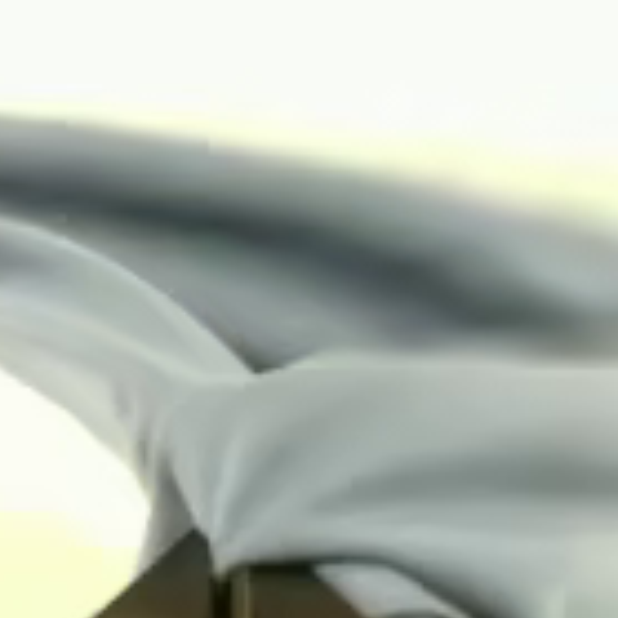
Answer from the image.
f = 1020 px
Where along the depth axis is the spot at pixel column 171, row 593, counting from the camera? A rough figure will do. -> 15 cm
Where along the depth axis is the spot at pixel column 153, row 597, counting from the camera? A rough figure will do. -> 15 cm
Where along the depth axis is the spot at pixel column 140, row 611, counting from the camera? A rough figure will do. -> 15 cm
